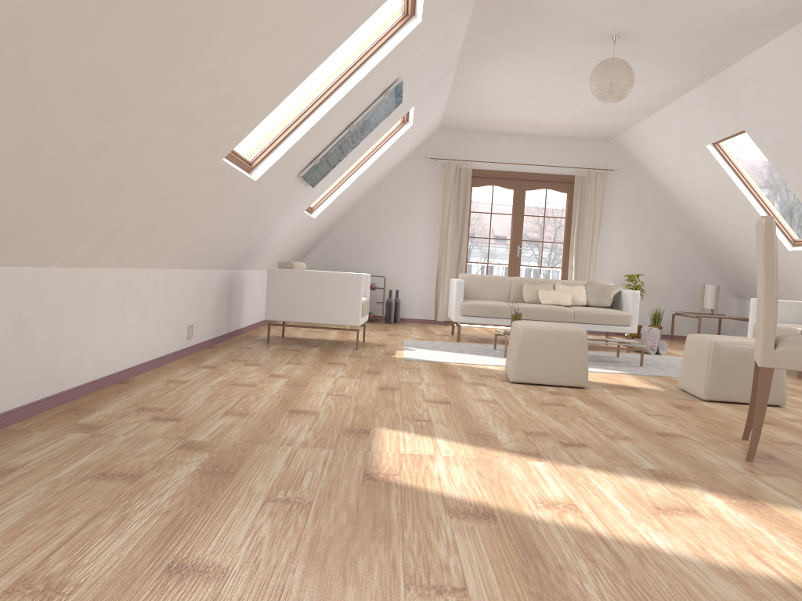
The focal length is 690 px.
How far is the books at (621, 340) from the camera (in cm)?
615.6
